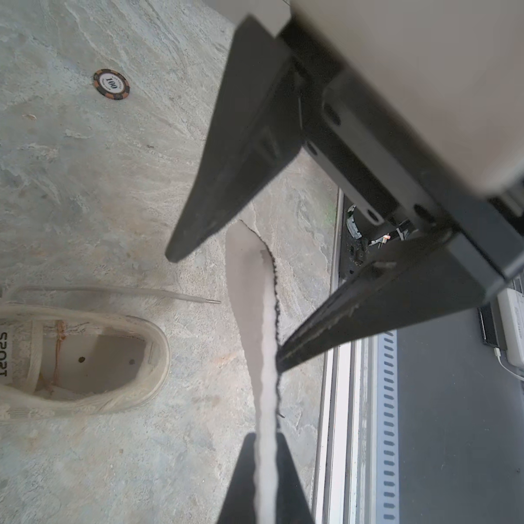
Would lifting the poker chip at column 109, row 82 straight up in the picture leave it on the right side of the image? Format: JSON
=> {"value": "no"}
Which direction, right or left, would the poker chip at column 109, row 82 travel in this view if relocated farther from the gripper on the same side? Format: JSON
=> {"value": "left"}
